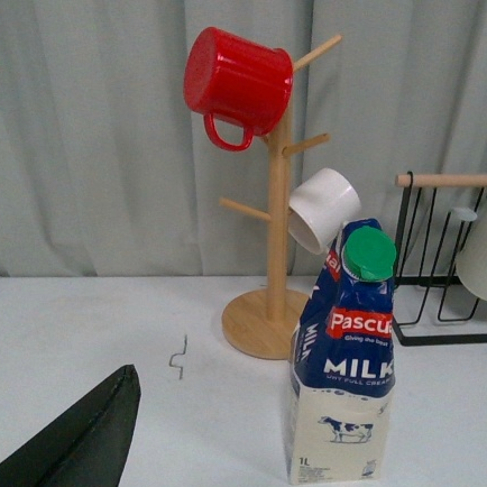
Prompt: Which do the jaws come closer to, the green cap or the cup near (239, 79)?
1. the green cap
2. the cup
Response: 1

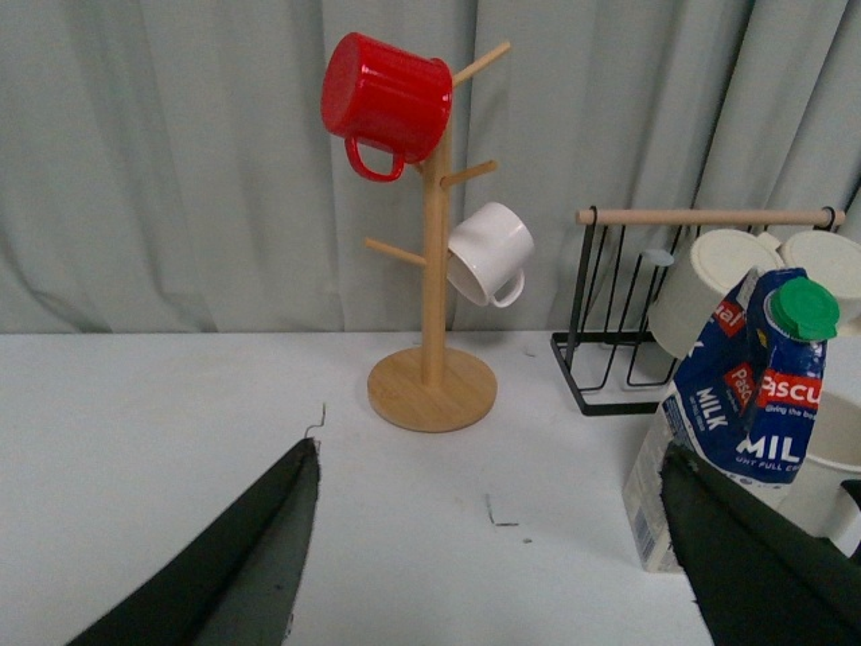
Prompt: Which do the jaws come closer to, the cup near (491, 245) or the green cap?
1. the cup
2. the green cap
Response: 2

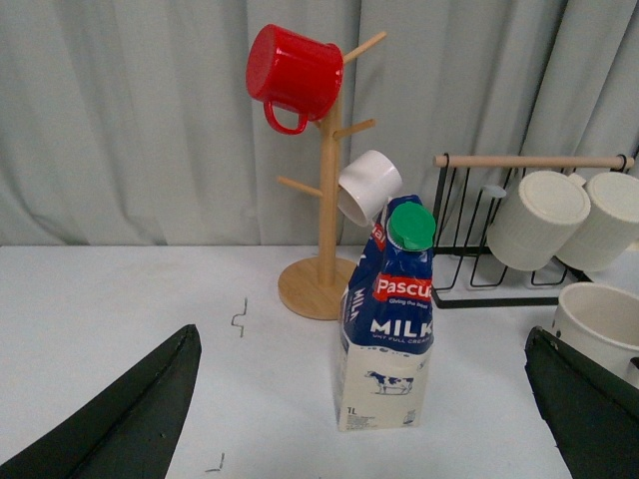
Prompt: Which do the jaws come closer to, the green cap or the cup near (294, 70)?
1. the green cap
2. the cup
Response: 1

